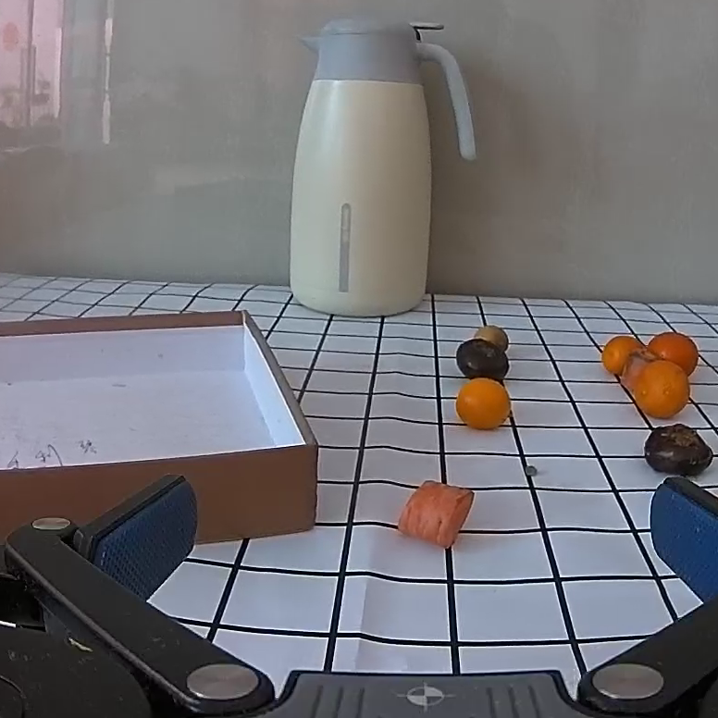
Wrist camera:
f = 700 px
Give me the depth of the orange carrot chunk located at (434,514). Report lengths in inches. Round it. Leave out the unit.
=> 12
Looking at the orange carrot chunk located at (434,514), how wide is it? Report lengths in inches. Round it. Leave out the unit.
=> 1
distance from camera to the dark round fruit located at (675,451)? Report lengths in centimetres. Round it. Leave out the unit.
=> 38
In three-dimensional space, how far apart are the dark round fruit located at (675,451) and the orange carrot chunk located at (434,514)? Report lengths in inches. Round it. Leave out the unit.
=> 6
